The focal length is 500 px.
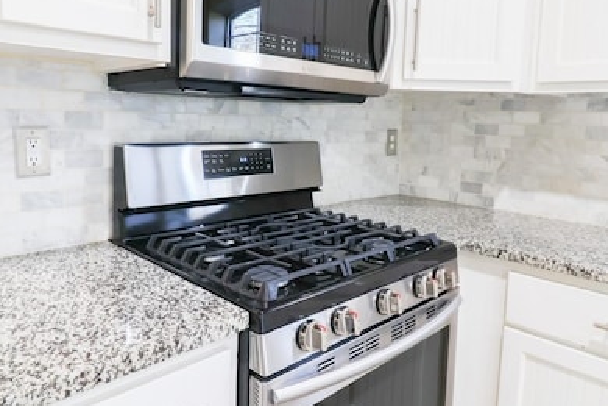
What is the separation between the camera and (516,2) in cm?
158

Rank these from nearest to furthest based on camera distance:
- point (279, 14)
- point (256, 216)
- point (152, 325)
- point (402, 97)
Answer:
point (152, 325) → point (279, 14) → point (256, 216) → point (402, 97)

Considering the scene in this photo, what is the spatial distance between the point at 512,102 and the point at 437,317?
0.98 meters

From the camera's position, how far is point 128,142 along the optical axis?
1340mm

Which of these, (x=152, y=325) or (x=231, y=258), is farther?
(x=231, y=258)

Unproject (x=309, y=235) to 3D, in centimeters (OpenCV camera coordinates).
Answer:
(1, 9, 143)

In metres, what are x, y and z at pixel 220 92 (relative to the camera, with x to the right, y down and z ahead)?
(-0.22, -0.28, 1.26)

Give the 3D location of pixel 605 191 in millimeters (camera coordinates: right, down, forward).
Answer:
(1022, -44, 1776)

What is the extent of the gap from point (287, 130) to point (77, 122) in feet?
2.45

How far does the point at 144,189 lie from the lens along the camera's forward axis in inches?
52.2

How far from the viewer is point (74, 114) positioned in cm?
123

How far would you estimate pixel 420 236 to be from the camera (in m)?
1.42

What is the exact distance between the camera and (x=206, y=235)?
1386mm

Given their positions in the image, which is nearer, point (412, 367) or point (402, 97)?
point (412, 367)

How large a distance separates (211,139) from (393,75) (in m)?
0.62

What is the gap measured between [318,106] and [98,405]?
134cm

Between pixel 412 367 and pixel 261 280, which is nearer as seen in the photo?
pixel 261 280

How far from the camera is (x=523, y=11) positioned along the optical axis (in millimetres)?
1599

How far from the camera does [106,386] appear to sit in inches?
30.1

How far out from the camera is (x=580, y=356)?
1337 millimetres

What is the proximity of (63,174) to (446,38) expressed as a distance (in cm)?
121

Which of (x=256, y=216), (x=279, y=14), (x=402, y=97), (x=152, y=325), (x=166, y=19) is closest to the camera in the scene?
(x=152, y=325)

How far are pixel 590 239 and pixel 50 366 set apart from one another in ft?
5.01
